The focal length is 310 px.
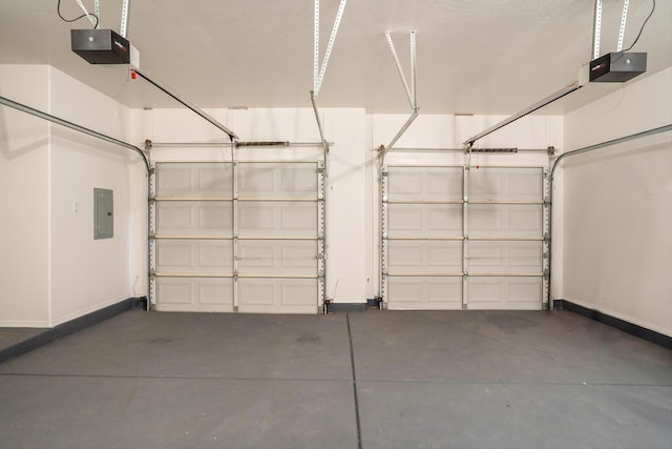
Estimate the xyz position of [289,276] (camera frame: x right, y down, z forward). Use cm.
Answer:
(-69, 76, 458)

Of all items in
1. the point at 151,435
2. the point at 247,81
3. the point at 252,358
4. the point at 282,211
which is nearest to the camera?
the point at 151,435

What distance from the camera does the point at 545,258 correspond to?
4.75m

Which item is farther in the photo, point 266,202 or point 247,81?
point 266,202

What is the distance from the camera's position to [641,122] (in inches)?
143

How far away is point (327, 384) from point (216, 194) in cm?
321

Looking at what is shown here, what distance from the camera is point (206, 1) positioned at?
2.37 metres

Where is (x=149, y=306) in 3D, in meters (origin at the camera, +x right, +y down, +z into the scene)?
(-2.79, 1.22, 4.65)

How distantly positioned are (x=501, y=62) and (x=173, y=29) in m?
3.18

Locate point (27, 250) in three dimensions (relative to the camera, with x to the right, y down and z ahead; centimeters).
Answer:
(-330, 28, 333)

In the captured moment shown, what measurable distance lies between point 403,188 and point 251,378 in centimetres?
331

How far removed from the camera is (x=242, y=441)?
1.92 metres

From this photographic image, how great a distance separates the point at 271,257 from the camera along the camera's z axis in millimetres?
4629

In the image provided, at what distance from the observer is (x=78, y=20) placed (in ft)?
8.38

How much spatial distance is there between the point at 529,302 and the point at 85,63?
652 cm

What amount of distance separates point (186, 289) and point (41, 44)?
10.5 ft

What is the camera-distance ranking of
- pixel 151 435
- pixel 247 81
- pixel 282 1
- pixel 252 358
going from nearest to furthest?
1. pixel 151 435
2. pixel 282 1
3. pixel 252 358
4. pixel 247 81

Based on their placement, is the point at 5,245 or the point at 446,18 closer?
the point at 446,18

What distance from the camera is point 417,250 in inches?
187

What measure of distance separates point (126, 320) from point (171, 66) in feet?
10.7

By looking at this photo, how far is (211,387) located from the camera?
2506 millimetres

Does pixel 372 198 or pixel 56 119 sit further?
pixel 372 198

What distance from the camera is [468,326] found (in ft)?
13.1
